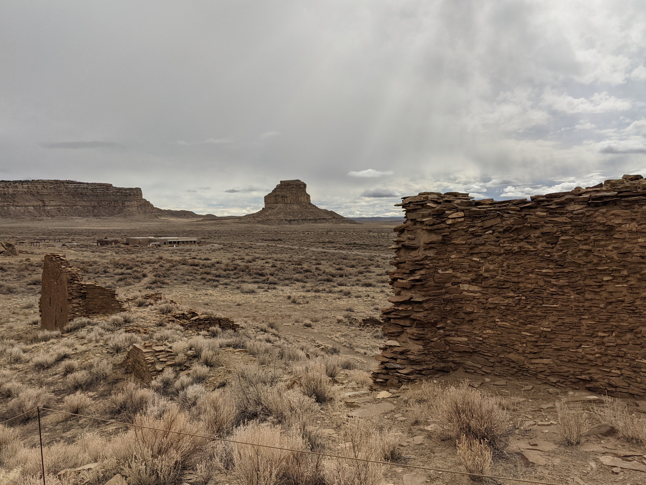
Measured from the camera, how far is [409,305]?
23.7ft

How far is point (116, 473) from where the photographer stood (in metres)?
3.95

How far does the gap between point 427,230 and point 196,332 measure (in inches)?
315

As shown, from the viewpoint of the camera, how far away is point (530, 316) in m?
6.24

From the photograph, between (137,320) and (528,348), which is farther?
(137,320)

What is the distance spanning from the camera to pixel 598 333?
5.70 m

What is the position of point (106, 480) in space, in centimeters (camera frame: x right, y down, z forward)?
(-234, 257, 389)

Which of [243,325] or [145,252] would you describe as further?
[145,252]

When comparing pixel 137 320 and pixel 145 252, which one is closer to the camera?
pixel 137 320

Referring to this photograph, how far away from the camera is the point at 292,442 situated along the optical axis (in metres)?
4.09

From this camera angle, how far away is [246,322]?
14503 millimetres

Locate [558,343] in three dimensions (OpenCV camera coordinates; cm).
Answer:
(378, 163, 600)

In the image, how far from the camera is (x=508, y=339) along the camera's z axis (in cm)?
645

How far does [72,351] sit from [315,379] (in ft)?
24.9

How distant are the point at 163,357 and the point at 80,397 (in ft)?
5.78

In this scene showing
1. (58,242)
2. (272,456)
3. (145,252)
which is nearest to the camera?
(272,456)

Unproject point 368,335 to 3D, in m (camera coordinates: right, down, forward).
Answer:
(1.75, 3.60, 14.28)

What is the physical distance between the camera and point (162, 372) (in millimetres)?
8380

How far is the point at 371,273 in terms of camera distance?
28855mm

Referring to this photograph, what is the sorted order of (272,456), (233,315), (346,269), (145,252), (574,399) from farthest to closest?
(145,252)
(346,269)
(233,315)
(574,399)
(272,456)

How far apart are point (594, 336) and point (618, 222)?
1758mm

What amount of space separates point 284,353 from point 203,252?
34.4 metres

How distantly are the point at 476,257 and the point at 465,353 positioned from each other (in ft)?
5.97
